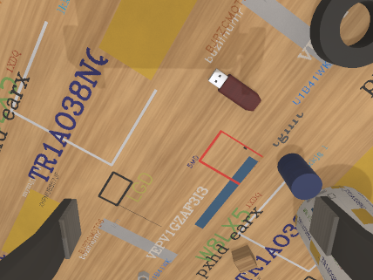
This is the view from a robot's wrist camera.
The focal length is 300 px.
<question>How far does the camera sit from the block at pixel <244, 259>? Measure in cm. No need to be exact. Leave out the unit.</question>
<answer>31</answer>
<question>i need the depth for the plug at pixel <235, 90>
Measure in cm. No need to be exact. Leave out the unit.</question>
<answer>25</answer>
<question>Let me know the depth of the cylinder at pixel <299, 176>. Measure in cm. No need to be exact. Leave out the unit.</question>
<answer>25</answer>
<question>Along the viewing direction, how far away is the nut at pixel <141, 276>? Measure in cm. No need to be exact. Leave out the unit.</question>
<answer>33</answer>
<question>Tell me the distance from the viewpoint to the point at <38, 221>. Measure in cm. No need to be exact. Leave out the unit.</question>
<answer>31</answer>
<question>checking depth order, the point at <372, 140> or the point at <284, 12> nearer the camera?</question>
<answer>point at <284, 12></answer>
<question>If you measured straight from the block at pixel <244, 259> to the nut at pixel <141, 276> with a ruler, what would you get? Measure in cm. No need to be exact. Leave out the unit.</question>
<answer>12</answer>
